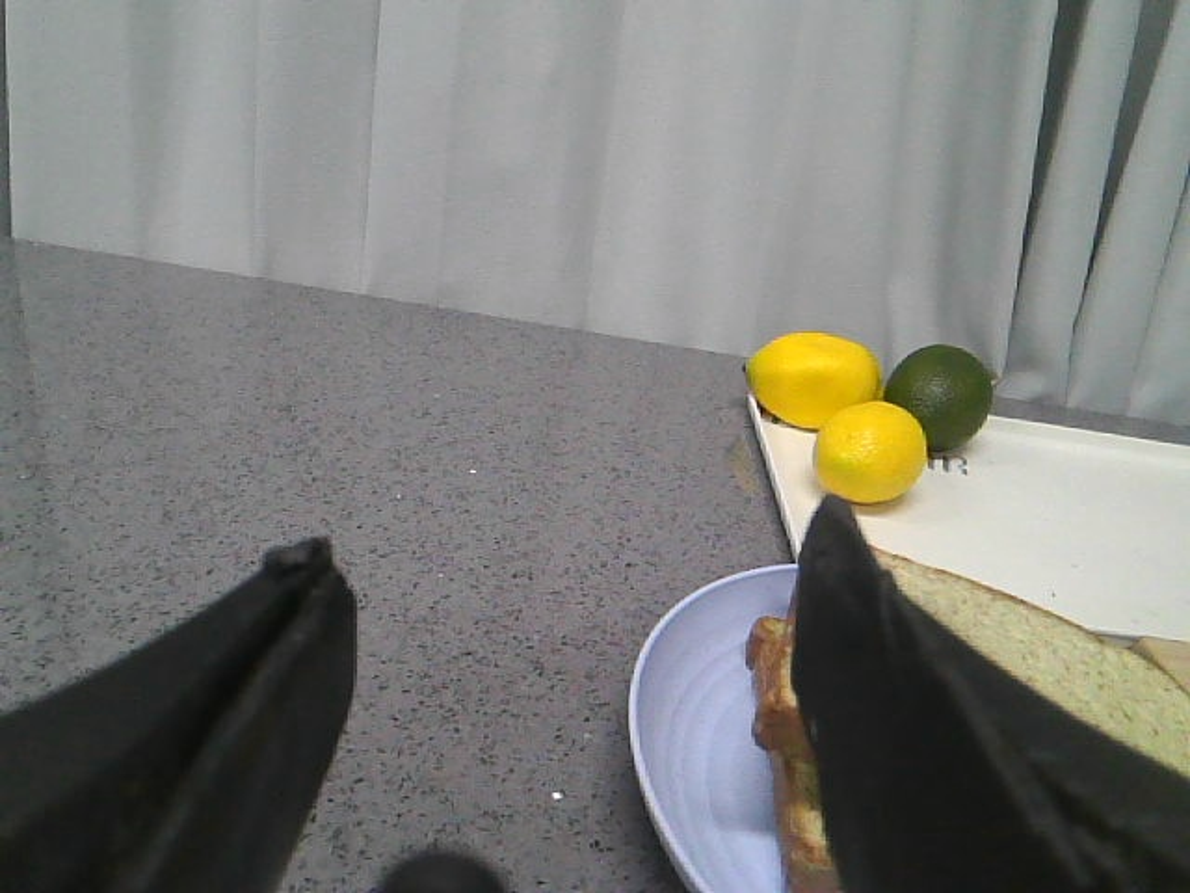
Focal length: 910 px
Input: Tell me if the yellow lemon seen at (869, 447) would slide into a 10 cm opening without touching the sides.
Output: yep
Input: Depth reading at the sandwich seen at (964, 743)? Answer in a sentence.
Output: By my estimate, the sandwich seen at (964, 743) is 7.7 cm from the camera.
